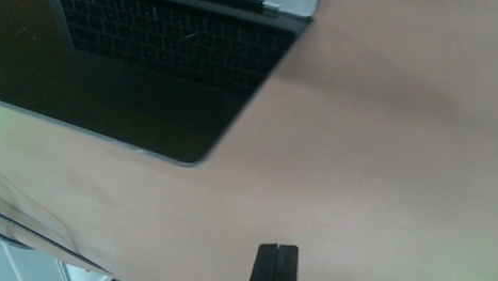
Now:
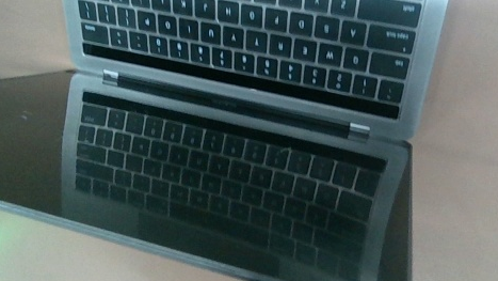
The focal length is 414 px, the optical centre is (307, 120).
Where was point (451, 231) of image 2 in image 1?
[350, 100]
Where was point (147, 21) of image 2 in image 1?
out of view
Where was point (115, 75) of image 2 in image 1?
out of view
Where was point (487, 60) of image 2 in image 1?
out of view
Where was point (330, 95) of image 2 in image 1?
out of view
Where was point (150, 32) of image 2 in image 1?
out of view
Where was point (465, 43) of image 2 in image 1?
out of view
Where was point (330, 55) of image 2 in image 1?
out of view
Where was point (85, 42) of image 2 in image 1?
out of view
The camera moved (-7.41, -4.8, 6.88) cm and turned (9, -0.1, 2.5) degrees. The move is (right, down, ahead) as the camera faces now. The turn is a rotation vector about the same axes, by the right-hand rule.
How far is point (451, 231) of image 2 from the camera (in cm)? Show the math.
Same point in image 1: (350, 100)
Lens distortion: small
With the camera's turn undone = (350, 100) rotated by (-9, 0.1, -2.5) degrees = (351, 163)
Disparity in x = 351 − 451 = -100 px
Pixels from centre = 351 − 307 = 44 px
Depth = (focal length × move right − pixels from centre × move ahead) ÷ disparity = (414 × (-7.41) − 44 × 6.88) ÷ (-100) = (-3067.74 − 302.72) ÷ (-100) = -3370.46 ÷ (-100) = 33.7 cm
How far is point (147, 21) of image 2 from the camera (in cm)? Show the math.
Same point in image 1: out of view, so can't triangulate
Depth by eye ≈ 32.5 cm
